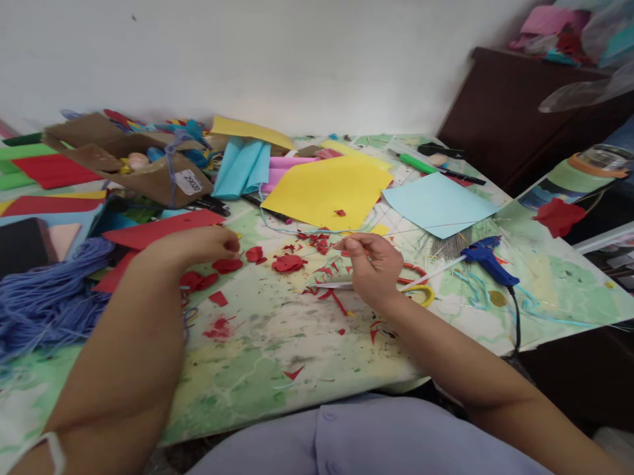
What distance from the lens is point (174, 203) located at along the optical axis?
0.46 meters

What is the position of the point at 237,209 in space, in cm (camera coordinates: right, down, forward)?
(-16.9, -8.2, 49.2)

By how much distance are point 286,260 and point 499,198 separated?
0.56 m

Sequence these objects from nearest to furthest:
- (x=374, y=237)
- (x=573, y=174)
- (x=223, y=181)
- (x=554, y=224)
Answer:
1. (x=554, y=224)
2. (x=374, y=237)
3. (x=573, y=174)
4. (x=223, y=181)

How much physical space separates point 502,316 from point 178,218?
2.033ft

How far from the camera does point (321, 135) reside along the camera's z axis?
2.349 ft

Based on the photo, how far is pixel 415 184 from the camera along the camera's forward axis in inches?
20.27

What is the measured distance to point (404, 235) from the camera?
412 mm

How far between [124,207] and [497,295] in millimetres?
749

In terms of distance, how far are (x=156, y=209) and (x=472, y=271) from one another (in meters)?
0.64

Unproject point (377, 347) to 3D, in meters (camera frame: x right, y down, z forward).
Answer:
(0.086, 0.206, 0.280)

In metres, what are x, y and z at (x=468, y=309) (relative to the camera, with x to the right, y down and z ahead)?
(0.246, 0.155, 0.299)

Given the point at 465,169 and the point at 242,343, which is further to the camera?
the point at 465,169

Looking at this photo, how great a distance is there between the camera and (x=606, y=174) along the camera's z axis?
0.25m

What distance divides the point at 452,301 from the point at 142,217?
616 millimetres

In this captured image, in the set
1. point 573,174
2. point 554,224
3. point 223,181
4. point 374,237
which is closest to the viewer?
point 554,224

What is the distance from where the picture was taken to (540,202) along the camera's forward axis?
0.33m

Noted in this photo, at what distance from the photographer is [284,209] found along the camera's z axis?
1.485 feet

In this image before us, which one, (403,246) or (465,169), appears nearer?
(403,246)

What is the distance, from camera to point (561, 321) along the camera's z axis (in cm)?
27.2

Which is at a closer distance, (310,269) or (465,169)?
(310,269)

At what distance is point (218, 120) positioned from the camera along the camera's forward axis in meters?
0.63

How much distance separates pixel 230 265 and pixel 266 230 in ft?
0.37
